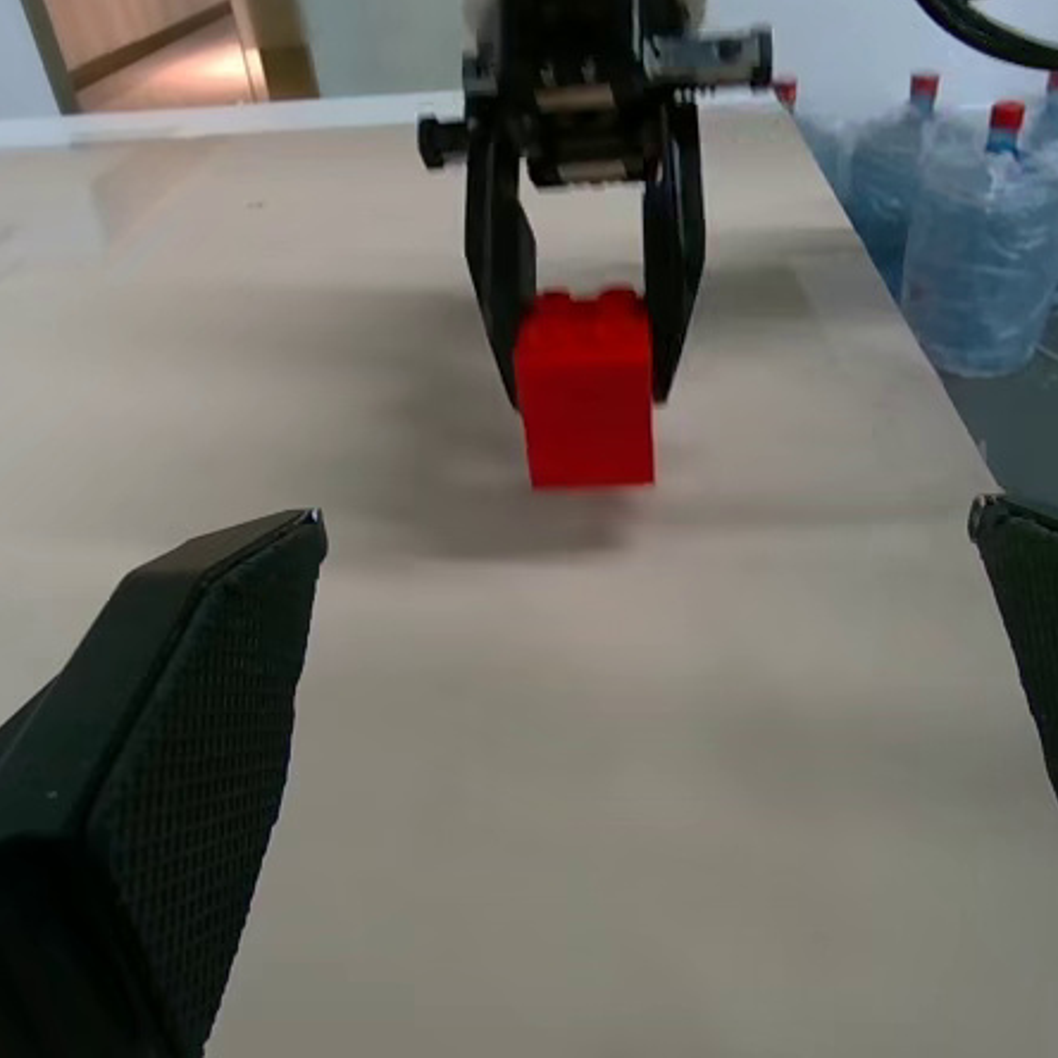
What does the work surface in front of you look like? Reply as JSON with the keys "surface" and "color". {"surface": "tabletop", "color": "light beige"}
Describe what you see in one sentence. Another black robotic gripper is holding a red block above a pale tabletop, with my own dark gripper fingers in the foreground and large water bottles off to the right.
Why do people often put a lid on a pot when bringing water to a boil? A lid traps heat and steam, so the water boils faster.
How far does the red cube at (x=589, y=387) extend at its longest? Probably 1.9 inches.
